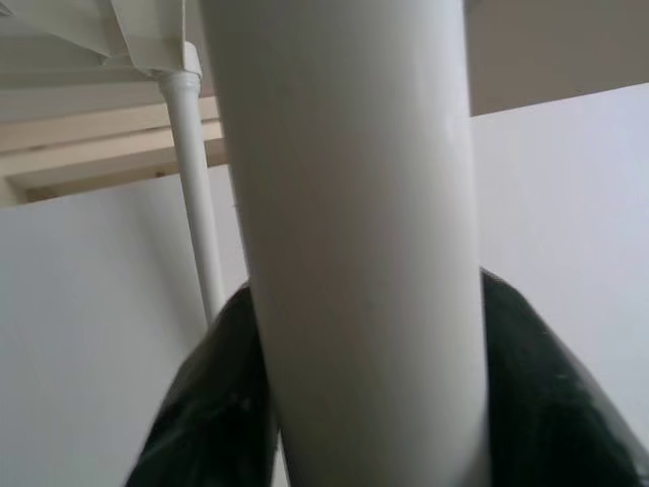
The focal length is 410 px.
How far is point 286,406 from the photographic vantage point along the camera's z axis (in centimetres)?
6.3

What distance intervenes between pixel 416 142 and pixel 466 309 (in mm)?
25

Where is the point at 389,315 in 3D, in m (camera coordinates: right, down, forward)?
(0.009, 0.010, 0.054)

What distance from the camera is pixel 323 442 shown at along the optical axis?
0.196 ft

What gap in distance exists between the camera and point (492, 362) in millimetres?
62

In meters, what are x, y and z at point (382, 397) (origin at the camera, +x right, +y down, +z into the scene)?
(0.008, 0.021, 0.055)

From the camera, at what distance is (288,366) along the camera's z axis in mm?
60

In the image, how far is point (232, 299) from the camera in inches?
3.05

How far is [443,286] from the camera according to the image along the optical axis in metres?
0.06

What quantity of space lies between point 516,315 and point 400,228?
0.03 meters

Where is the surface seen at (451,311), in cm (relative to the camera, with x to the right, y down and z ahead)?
(1.8, 1.0, 5.7)

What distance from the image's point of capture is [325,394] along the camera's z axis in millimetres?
58

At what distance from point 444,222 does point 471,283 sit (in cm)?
1.1

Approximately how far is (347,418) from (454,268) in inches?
1.01

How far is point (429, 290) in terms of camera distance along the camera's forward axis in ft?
0.18

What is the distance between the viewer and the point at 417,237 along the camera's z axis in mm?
54
